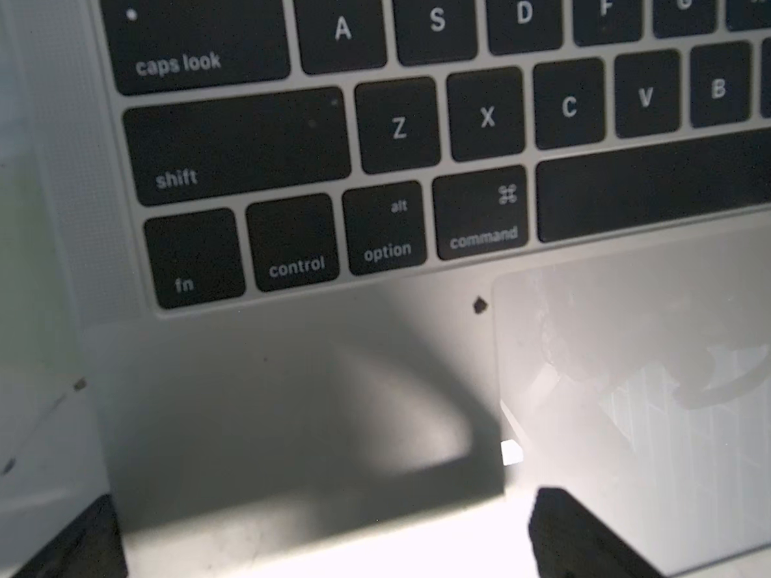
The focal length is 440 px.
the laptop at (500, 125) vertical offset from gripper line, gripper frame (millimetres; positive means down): -68
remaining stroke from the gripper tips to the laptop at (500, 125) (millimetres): 30
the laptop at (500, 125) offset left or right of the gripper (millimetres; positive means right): 35
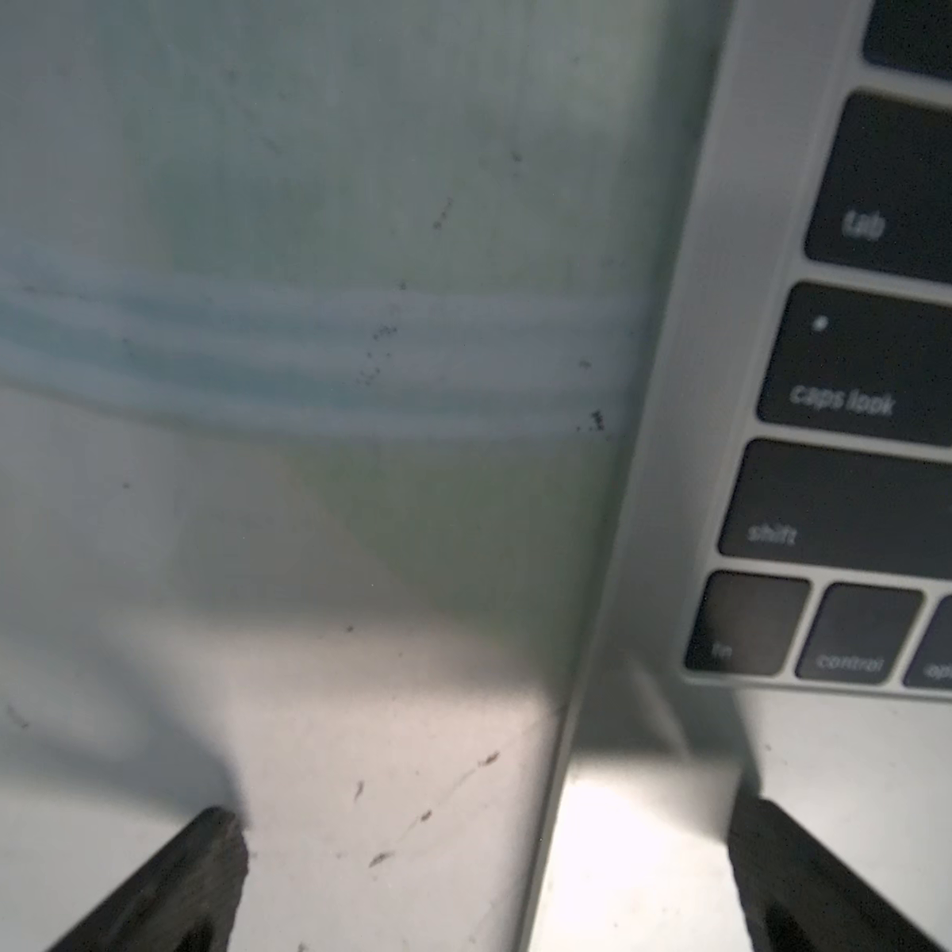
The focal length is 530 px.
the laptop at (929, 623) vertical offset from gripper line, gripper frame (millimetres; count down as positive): -34
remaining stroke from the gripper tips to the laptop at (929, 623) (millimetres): 7
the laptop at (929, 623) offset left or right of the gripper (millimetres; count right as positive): 72
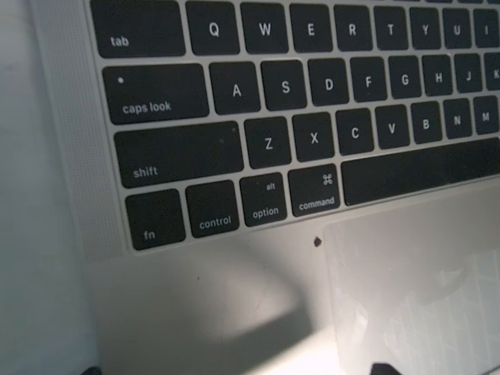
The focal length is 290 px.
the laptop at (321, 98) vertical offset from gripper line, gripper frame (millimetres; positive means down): -72
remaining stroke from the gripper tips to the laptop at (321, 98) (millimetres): 58
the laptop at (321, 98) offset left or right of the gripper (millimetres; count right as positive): 33
